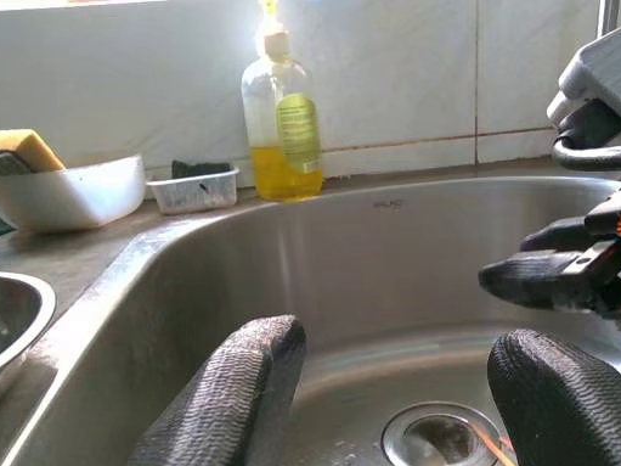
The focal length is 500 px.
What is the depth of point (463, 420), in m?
0.487
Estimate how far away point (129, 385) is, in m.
0.274
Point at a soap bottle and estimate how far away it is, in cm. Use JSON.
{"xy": [281, 116], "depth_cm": 46.6}
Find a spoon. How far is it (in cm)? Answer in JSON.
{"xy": [427, 465], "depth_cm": 43.3}
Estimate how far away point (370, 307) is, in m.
0.554
